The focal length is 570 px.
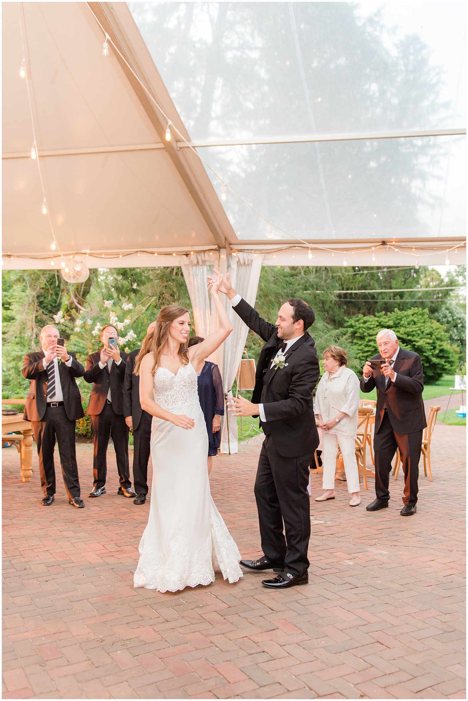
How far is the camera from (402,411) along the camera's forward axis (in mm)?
5750

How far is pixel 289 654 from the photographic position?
289 centimetres

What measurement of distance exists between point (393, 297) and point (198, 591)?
20.3 metres

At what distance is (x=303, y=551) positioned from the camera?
3824mm

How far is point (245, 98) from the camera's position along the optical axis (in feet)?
21.7

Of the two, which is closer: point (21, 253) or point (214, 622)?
point (214, 622)

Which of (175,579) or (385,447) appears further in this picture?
(385,447)

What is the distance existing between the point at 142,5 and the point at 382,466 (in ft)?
17.2

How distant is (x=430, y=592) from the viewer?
377 cm

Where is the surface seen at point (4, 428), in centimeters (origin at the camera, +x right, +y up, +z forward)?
(-282, -95, 694)

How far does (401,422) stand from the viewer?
575 cm

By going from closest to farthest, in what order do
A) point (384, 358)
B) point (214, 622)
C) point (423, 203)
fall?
point (214, 622) < point (384, 358) < point (423, 203)

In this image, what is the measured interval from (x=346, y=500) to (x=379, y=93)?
4.62m

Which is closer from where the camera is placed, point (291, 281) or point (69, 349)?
point (69, 349)

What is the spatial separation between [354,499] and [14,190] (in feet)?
21.0

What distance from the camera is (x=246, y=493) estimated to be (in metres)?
6.69

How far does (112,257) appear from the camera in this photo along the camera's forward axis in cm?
969

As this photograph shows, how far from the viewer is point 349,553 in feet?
14.9

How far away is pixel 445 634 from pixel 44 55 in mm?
6322

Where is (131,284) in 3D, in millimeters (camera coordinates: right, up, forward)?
(-2983, 1929, 16469)

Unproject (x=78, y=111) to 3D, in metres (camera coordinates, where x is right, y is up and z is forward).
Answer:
(-1.86, 2.85, 6.74)

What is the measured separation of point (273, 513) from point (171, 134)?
16.0 feet

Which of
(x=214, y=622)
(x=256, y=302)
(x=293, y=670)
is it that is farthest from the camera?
(x=256, y=302)
